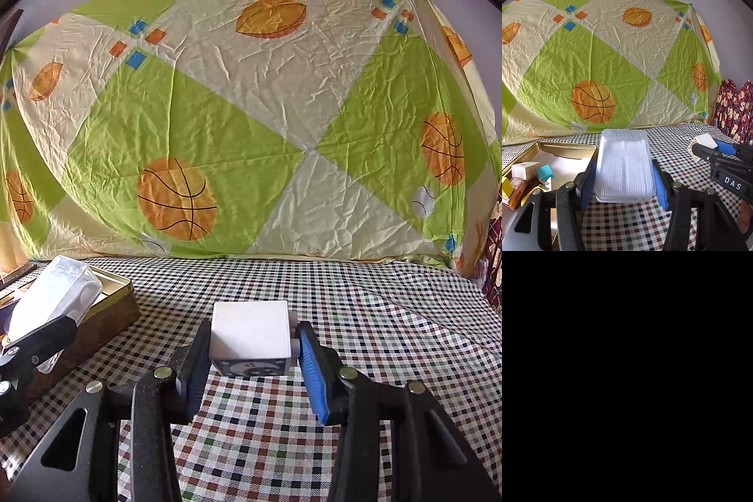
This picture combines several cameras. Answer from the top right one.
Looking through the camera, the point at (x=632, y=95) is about 43.4 cm away.
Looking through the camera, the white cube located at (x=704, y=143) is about 15.2 cm away.
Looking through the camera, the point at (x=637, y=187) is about 9.1 cm away.
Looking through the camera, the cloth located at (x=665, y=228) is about 11.7 cm away.
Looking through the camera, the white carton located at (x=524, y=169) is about 14.4 cm away.
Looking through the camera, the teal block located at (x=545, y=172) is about 17.6 cm away.
